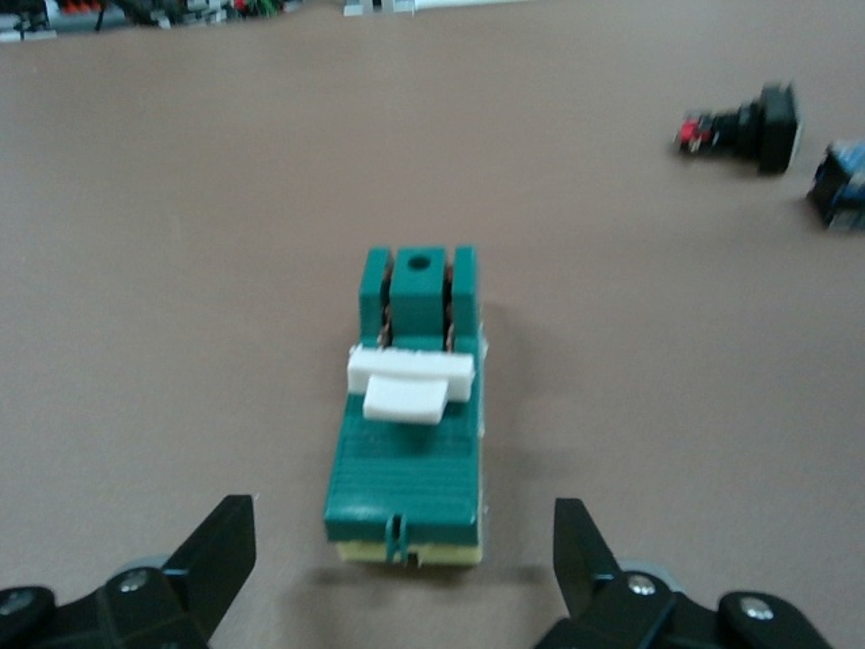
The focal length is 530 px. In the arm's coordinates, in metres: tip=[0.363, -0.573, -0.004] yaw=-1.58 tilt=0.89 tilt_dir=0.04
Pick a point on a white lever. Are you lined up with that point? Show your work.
White lever: at (410, 384)
Spot straight below the gripper: (403, 528)
Offset right in the picture ~ 0.006 m
Offset up in the picture ~ 0.026 m
Picture right, in the arm's axes = (cos(yaw), sin(yaw)) = (cos(-1.58), sin(-1.58)) = (-0.009, -1.000)
Picture up, in the arm's axes = (-sin(yaw), cos(yaw)) = (1.000, -0.009)
Move = offset right * picture right + offset up * picture up = 0.006 * (-0.009, -1.000) + 0.026 * (1.000, -0.009) = (0.026, -0.006) m
Target = tip + move = (0.363, -0.573) + (0.026, -0.006) = (0.389, -0.579) m
Length of the move = sqrt(0.026**2 + (-0.006)**2) = 0.027 m
Lined up (within 0.02 m)? 0.027 >= 0.02, so no
